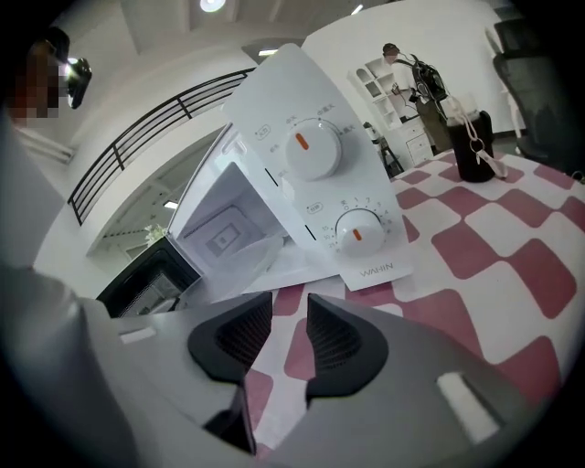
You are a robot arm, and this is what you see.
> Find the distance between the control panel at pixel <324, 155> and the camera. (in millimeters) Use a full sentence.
The control panel at pixel <324, 155> lies at roughly 75 millimeters from the camera.
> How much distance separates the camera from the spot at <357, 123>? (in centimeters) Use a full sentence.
The spot at <357, 123> is at a depth of 7.2 centimeters.
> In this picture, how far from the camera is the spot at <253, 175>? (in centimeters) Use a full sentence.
Seen from the camera, the spot at <253, 175> lies at a depth of 14.5 centimeters.
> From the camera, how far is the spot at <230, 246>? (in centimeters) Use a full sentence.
In camera coordinates, the spot at <230, 246> has a depth of 43.8 centimeters.
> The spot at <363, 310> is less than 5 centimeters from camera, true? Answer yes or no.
No
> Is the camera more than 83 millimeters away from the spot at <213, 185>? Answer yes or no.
Yes
